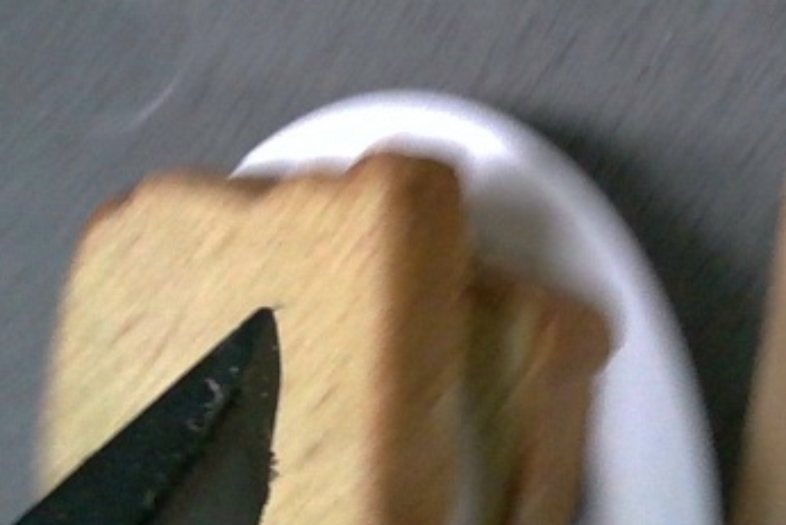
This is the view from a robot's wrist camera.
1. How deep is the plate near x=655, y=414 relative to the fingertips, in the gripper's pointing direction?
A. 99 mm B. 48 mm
B
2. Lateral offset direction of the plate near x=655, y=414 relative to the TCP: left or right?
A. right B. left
A
